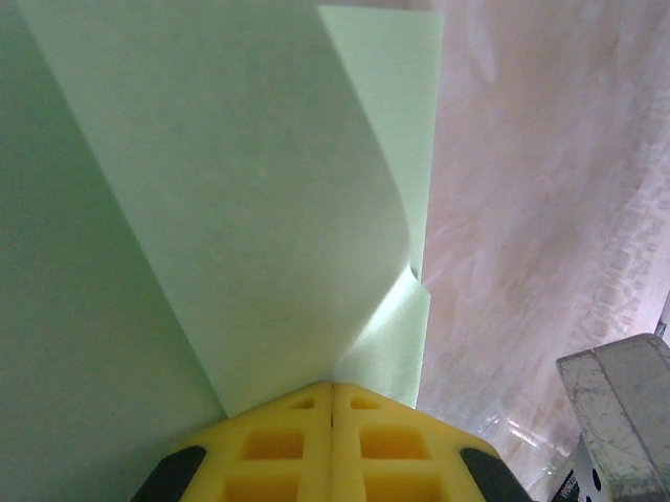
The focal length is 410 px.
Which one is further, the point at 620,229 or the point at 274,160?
the point at 620,229

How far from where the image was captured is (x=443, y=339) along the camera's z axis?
0.125 m

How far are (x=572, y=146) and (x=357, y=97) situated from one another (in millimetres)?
112

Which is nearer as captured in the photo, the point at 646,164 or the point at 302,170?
the point at 302,170

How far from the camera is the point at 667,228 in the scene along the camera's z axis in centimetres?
34.0

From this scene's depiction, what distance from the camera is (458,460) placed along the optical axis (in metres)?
0.060

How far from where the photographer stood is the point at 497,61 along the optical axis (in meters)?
0.100

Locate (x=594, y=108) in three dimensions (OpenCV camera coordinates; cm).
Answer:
(9.9, -5.5, 15.2)

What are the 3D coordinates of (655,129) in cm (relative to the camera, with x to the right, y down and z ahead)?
(17.7, -6.8, 22.0)

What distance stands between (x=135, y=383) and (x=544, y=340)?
19.3cm

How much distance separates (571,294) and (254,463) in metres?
0.196

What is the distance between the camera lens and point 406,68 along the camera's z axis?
3.15 inches

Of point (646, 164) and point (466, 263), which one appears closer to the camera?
point (466, 263)

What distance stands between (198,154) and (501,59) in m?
0.083

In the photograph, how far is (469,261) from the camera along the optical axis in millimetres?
121

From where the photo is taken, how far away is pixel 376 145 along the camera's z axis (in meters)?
0.081

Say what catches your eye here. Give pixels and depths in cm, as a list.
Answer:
- paper (242, 209): 6.5 cm

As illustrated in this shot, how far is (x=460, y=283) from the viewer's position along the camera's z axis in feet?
0.399
